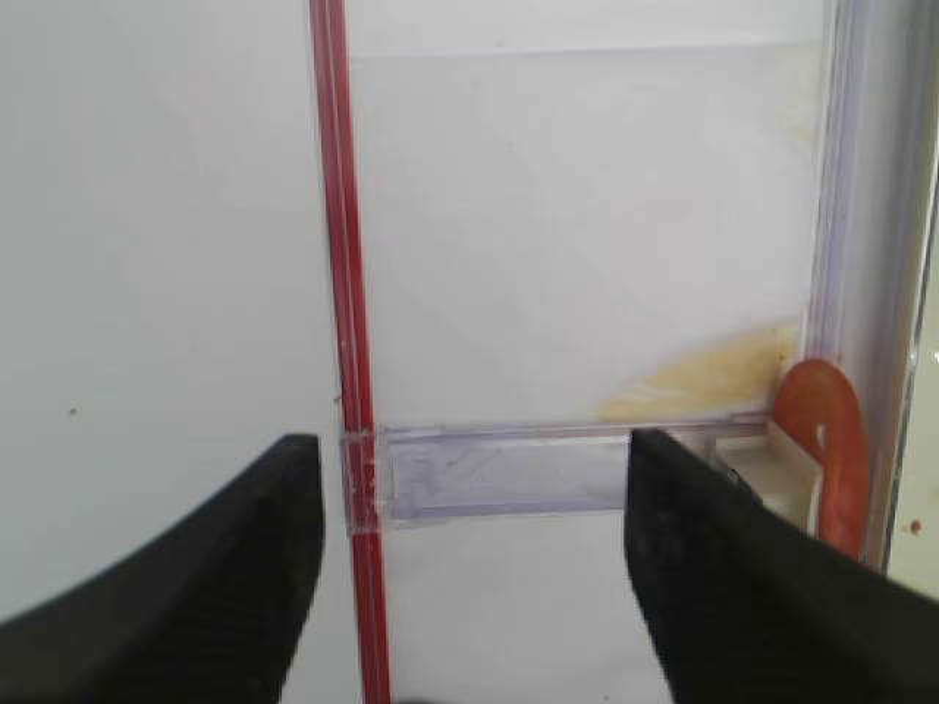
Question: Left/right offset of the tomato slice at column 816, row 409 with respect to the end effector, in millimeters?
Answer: 110 mm to the right.

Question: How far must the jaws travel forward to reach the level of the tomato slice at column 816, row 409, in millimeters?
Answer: 100 mm.

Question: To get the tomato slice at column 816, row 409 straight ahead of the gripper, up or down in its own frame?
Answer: Down.

